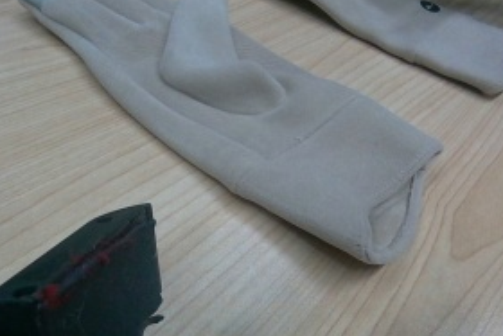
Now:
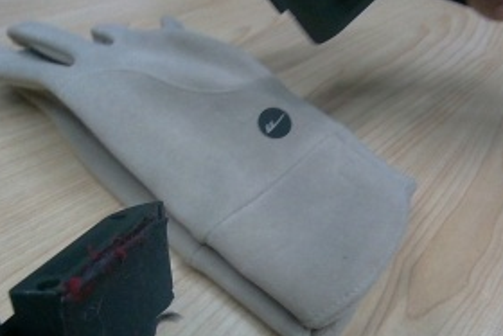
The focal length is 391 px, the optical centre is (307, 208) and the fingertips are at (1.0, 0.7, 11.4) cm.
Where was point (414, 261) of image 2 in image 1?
[456, 206]
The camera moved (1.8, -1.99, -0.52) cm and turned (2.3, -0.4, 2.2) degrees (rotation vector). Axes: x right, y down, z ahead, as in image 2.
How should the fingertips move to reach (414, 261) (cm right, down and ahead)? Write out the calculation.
In image 1: (456, 206)
Lens distortion: small
With the camera's turn undone = (456, 206) rotated by (-2.3, 0.4, -2.2) degrees = (459, 216)
Parallax in x = 459 − 414 = 45 px
Pixels from centre = 459 − 307 = 152 px
Depth = (focal length × move right − pixels from centre × move ahead) / parallax = (391 × 1.8 − 152 × (-0.52)) / 45 = (703.8 − (-79.04)) / 45 = 782.84 / 45 = 17.4 cm
Right of the camera = (x − centre x) × depth / focal length = (414 − 307) × 17.4 / 391 = 4.8 cm
Down from the camera = (y − centre y) × depth / focal length = (261 − 208) × 17.4 / 391 = 2.4 cm
Offset = (right, down, depth) − fingertips = (4.8, 2.4, 17.4) − (1.0, 0.7, 11.4) = (3.8, 1.7, 6.0) cm
Is that point where the fingertips would close? no
